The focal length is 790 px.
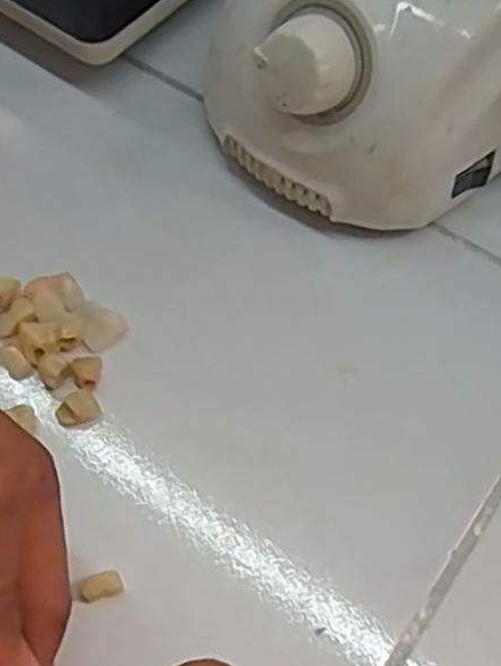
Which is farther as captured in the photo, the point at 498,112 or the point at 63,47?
the point at 63,47

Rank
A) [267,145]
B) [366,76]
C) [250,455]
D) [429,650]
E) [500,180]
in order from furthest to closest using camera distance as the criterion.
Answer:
1. [250,455]
2. [429,650]
3. [500,180]
4. [267,145]
5. [366,76]

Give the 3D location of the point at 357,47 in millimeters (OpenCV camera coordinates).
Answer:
(32, -86, 239)

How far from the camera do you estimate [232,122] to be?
276 mm

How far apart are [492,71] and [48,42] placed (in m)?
0.17

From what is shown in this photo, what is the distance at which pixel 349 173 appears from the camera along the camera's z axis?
0.26m

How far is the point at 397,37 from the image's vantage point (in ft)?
0.78

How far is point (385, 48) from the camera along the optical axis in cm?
23.7

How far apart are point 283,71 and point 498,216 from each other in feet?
0.33

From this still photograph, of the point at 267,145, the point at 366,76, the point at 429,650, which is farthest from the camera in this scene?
the point at 429,650

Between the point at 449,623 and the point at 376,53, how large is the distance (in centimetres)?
58.2

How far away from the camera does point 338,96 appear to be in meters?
0.24

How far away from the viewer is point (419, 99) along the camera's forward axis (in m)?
0.24

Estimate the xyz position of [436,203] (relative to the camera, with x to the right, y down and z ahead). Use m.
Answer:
(0.063, -0.044, 0.266)

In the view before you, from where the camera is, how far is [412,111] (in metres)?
0.24

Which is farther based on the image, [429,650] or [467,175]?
[429,650]

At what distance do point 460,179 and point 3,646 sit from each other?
0.20 metres

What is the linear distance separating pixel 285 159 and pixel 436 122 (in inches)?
1.96

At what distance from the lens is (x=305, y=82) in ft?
0.77

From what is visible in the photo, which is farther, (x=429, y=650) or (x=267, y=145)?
(x=429, y=650)

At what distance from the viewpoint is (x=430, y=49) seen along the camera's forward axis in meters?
0.24

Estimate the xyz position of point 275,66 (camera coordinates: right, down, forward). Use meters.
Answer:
(0.008, -0.080, 0.238)

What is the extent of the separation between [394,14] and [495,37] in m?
0.03
